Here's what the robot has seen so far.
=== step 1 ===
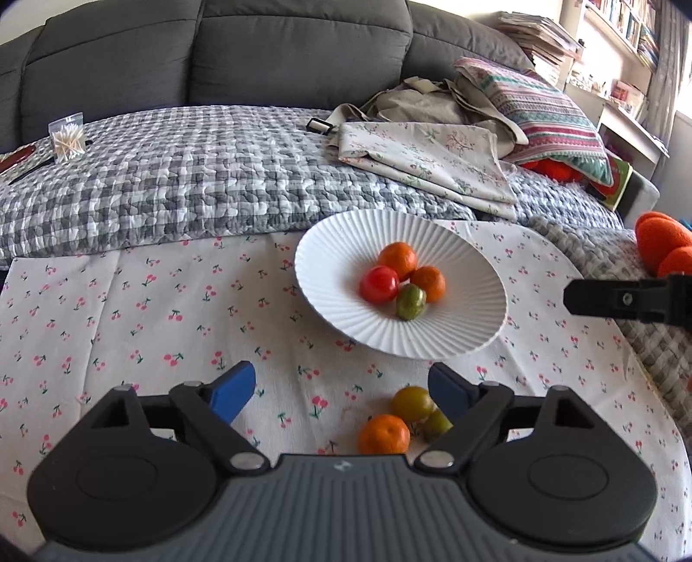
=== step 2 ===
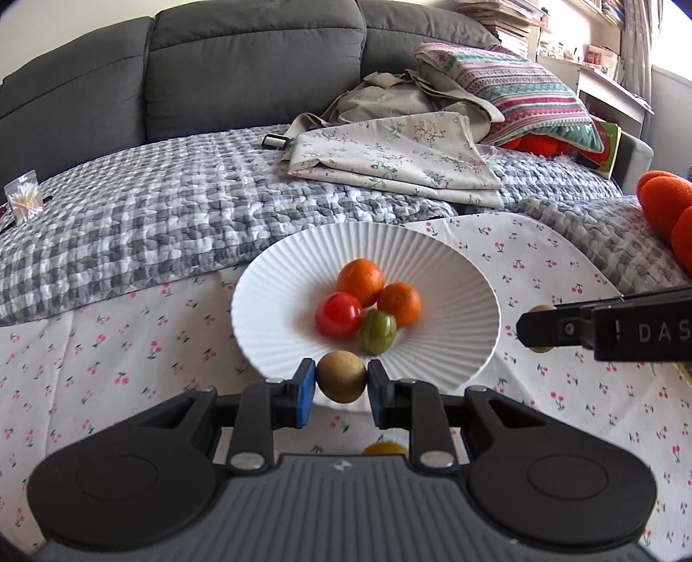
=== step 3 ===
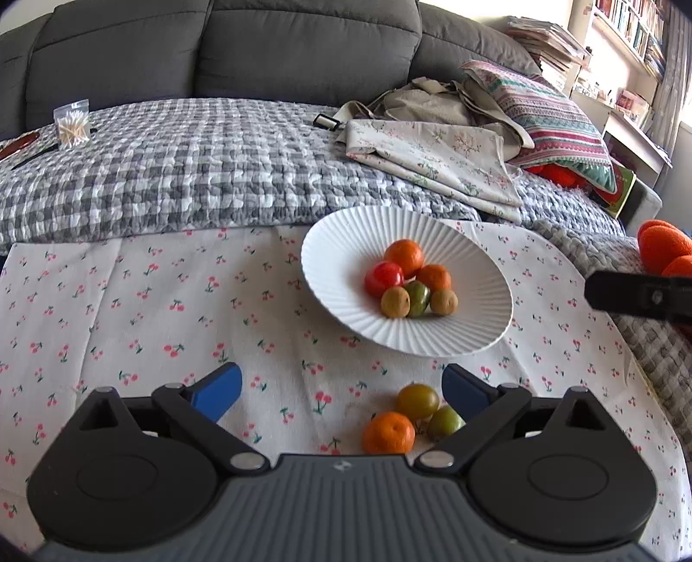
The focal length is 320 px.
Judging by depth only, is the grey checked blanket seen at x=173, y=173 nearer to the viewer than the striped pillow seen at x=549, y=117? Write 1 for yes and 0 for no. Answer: 1
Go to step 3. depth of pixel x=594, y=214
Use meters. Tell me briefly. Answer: The distance between the lens and pixel x=594, y=214 is 0.588 m.
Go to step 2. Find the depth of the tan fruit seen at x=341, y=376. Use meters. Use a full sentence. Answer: The tan fruit seen at x=341, y=376 has a depth from the camera of 0.135 m.
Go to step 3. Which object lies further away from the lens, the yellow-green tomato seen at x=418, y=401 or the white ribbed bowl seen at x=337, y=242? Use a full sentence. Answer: From the camera's viewpoint, the farther of the yellow-green tomato seen at x=418, y=401 and the white ribbed bowl seen at x=337, y=242 is the white ribbed bowl.
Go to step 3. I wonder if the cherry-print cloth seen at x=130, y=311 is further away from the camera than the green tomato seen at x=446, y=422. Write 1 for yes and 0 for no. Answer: 1
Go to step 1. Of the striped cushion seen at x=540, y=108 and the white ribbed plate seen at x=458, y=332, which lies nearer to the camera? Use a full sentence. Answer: Checking the striped cushion seen at x=540, y=108 against the white ribbed plate seen at x=458, y=332, the one with less depth is the white ribbed plate.
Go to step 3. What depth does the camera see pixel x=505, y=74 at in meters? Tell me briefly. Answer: The distance between the lens and pixel x=505, y=74 is 0.586 m.
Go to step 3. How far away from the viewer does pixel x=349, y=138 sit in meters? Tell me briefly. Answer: Pixel x=349, y=138 is at a depth of 0.455 m.
